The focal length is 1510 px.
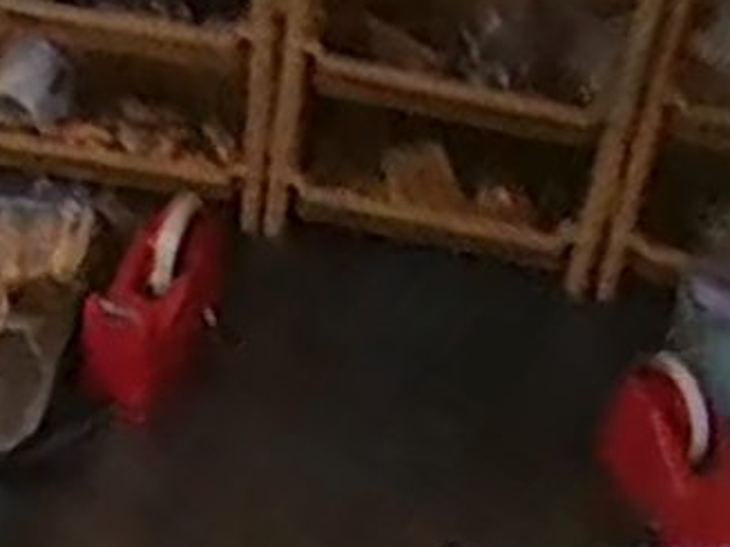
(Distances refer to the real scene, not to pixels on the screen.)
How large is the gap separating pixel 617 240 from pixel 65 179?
512 millimetres

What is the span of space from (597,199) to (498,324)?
0.146m

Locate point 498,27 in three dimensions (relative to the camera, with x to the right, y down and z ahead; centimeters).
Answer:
(11.7, -21.5, 132.7)

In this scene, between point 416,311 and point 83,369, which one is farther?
point 416,311

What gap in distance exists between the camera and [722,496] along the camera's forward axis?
1.139 m

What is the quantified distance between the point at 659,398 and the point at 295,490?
306 mm

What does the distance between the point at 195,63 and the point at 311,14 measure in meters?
0.110

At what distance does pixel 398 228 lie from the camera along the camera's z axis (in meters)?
1.391

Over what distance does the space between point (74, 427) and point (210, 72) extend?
0.341 metres

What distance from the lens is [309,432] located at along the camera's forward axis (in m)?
1.264

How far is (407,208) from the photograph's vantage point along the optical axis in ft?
4.564

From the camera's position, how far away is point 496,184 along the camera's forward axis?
4.694ft

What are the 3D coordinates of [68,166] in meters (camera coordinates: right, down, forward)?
(-0.278, -0.100, 1.402)

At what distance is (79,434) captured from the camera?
3.778 feet

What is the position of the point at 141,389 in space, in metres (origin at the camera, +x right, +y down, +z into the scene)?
(-0.174, 0.091, 1.178)

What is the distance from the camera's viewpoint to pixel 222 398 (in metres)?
1.230

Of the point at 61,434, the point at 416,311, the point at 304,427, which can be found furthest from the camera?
the point at 416,311

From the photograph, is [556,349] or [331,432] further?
[556,349]

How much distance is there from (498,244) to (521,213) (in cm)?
3.5

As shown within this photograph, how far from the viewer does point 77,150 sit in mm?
1411

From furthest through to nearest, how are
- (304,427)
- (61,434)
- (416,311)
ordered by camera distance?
(416,311) > (304,427) > (61,434)

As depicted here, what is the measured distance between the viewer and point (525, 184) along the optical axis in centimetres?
143.2

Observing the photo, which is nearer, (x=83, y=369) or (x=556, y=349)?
(x=83, y=369)
